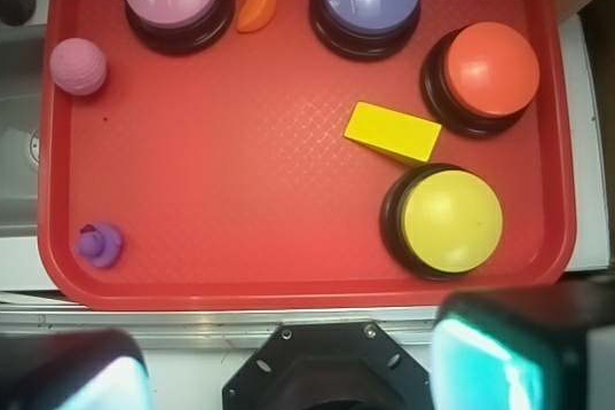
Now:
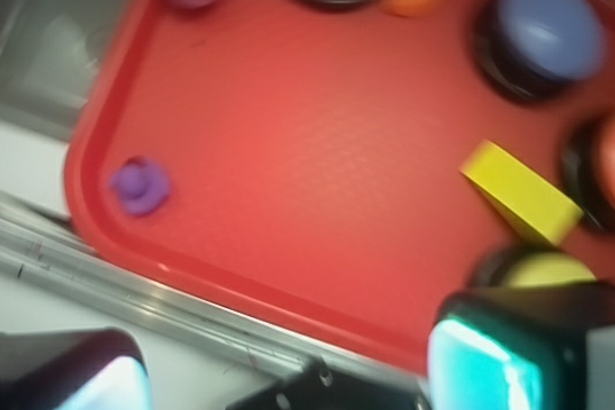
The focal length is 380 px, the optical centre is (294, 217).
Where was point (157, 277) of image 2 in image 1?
[139, 308]
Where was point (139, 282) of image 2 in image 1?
[127, 317]
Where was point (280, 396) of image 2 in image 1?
[259, 362]
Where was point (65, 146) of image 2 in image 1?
[39, 235]
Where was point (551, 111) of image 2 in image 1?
[404, 55]
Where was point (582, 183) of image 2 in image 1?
[443, 106]
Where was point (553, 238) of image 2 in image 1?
[431, 160]
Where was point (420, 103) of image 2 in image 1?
[291, 94]
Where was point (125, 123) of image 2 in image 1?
[73, 201]
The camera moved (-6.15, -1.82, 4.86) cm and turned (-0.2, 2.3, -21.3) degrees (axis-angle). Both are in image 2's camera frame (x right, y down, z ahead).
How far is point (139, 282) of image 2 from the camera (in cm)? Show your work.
Match in image 1: (127, 317)
Lens distortion: small
Without the rotation = (127, 317) rotated by (0.2, -2.3, 21.3) degrees = (83, 246)
Parallax in x = 83 - 139 = -56 px
Pixels from centre = 83 - 294 = -211 px
Depth = (focal length × move right - pixels from centre × move ahead) / parallax = (380 × (-6.15) - (-211) × 4.86) / (-56) = (-2337 - (-1025.46)) / (-56) = -1311.54 / (-56) = 23.4 cm
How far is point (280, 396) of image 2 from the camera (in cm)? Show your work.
Match in image 1: (259, 362)
Lens distortion: small
Without the rotation = (259, 362) rotated by (0.2, -2.3, 21.3) degrees = (193, 336)
Parallax in x = 193 - 280 = -87 px
Pixels from centre = 193 - 294 = -101 px
Depth = (focal length × move right - pixels from centre × move ahead) / parallax = (380 × (-6.15) - (-101) × 4.86) / (-87) = (-2337 - (-490.86)) / (-87) = -1846.14 / (-87) = 21.2 cm
